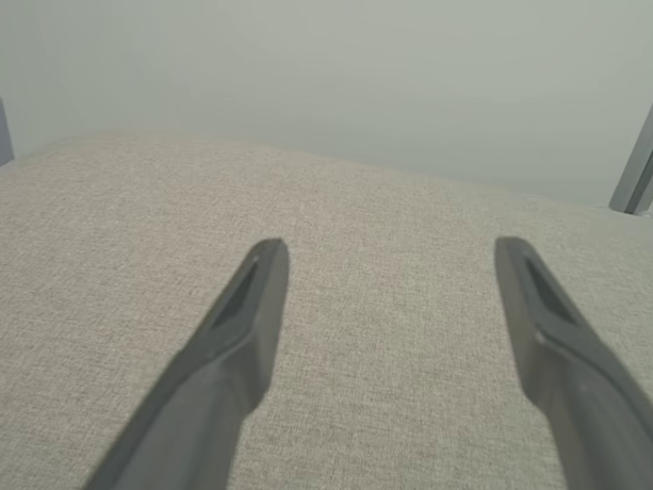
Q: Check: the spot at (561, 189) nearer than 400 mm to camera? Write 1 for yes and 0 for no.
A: 0
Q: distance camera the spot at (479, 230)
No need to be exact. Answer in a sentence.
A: Its depth is about 387 mm.
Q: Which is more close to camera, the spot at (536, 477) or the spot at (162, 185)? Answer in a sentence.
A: The spot at (536, 477) is closer to the camera.
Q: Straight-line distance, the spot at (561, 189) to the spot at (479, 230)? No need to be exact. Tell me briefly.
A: About 428 mm, straight-line.
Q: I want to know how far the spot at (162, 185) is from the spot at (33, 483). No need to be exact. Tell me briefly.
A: Roughly 234 mm in a straight line.
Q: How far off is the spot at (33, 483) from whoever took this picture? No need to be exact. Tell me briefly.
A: About 220 mm.
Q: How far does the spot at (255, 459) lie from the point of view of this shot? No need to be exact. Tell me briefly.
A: Close to 228 mm.
